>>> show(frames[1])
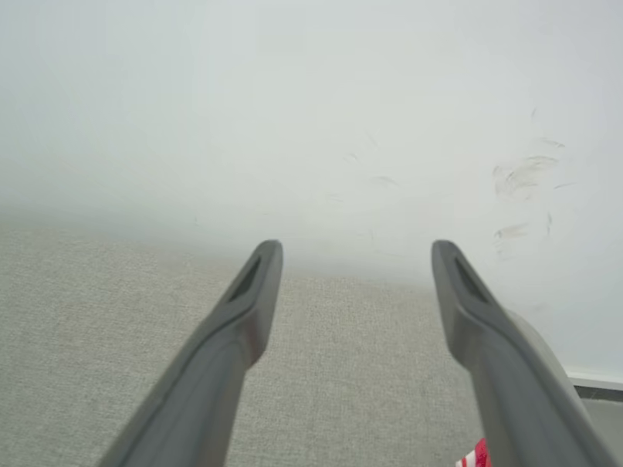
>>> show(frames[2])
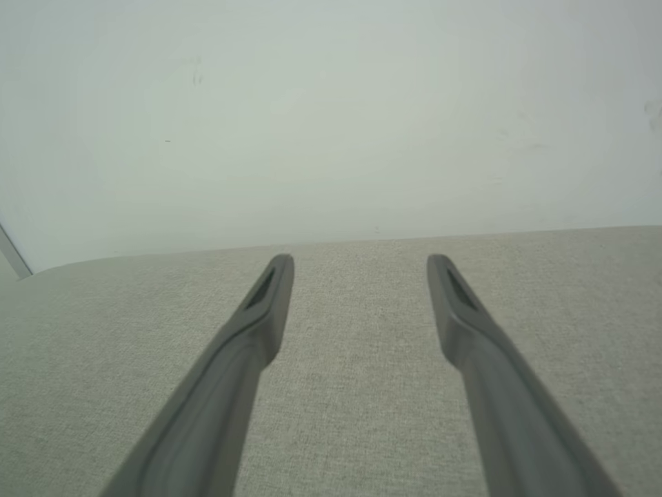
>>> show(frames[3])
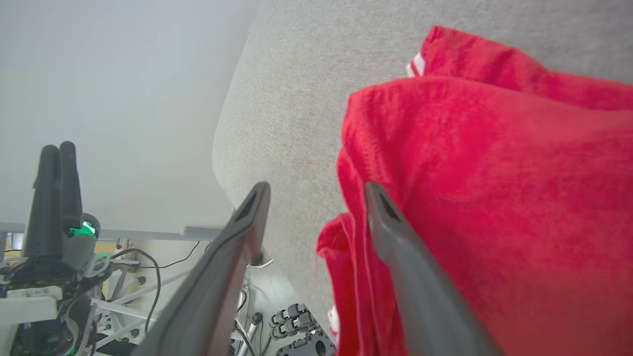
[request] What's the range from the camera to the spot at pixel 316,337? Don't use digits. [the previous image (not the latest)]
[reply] Thirty centimetres
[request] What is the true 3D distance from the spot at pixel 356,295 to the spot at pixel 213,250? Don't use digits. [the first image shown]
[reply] Twenty-nine centimetres
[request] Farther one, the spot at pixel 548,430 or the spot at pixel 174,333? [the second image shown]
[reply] The spot at pixel 174,333
